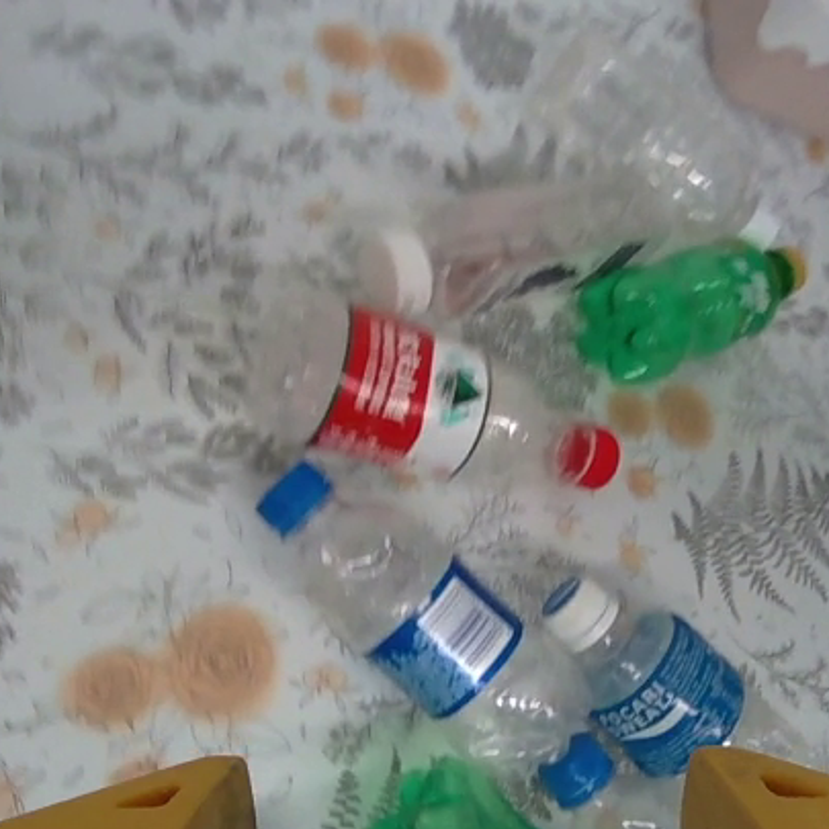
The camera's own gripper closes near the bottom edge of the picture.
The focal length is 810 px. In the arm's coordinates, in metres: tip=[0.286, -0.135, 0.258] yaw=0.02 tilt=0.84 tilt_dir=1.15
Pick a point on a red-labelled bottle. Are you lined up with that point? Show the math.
Red-labelled bottle: pixel (400, 394)
Where the gripper would land, going straight down: (193, 759)
Error right in the picture ≈ 0.061 m
Error up in the picture ≈ 0.137 m
Picture right, in the arm's axes = (cos(yaw), sin(yaw)) = (cos(0.02), sin(0.02)) = (1.000, 0.020)
Picture up, in the arm's axes = (-sin(yaw), cos(yaw)) = (-0.020, 1.000)
Move = error right × picture right + error up × picture up = 0.061 × (1.000, 0.020) + 0.137 × (-0.020, 1.000) = (0.058, 0.138) m
New position = tip + move = (0.286, -0.135) + (0.058, 0.138) = (0.344, 0.003) m
Length of the move = √(0.058² + 0.138²) = 0.150 m
Lined up (within 0.02 m)? 0.150 ≥ 0.02, so no
